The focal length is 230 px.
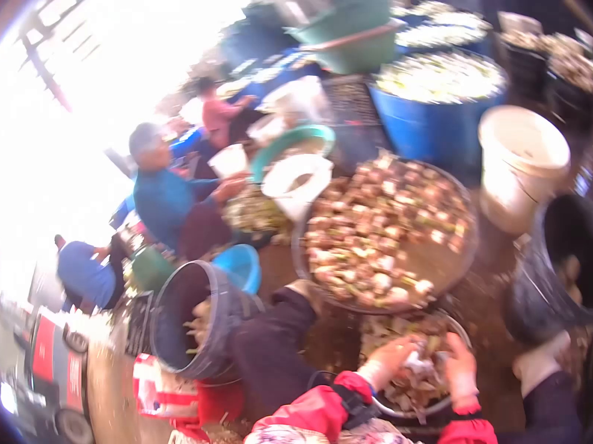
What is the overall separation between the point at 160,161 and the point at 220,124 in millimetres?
1059

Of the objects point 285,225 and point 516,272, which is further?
point 285,225

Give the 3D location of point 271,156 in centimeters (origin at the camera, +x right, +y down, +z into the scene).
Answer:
(-17.7, -46.0, 156.1)

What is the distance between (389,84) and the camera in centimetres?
73.0

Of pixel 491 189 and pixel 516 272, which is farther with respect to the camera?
pixel 491 189

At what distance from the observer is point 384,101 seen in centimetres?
77.8

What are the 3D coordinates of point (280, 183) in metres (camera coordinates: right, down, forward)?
(-0.074, -0.178, 1.062)

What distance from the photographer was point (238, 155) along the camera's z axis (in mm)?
1636

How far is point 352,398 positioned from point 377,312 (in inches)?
12.02

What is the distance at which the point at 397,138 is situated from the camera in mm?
910

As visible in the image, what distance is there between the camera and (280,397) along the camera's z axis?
40.9 centimetres

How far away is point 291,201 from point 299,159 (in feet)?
1.052

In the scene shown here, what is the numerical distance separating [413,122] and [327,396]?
938 millimetres

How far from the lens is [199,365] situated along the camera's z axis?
18.45 inches

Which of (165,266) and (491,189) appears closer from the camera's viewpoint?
(491,189)

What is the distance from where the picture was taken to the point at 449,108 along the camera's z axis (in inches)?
23.33

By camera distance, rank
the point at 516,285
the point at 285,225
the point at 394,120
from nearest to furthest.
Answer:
the point at 516,285 < the point at 394,120 < the point at 285,225

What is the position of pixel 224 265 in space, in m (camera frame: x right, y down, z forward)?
(-0.385, 0.226, 1.160)

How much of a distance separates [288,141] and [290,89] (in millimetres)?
665

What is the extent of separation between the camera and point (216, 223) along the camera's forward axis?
1.030 m

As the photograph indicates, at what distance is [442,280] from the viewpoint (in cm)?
50.7

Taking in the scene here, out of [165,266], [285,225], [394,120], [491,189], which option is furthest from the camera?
[165,266]

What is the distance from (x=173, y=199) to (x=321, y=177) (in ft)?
2.644
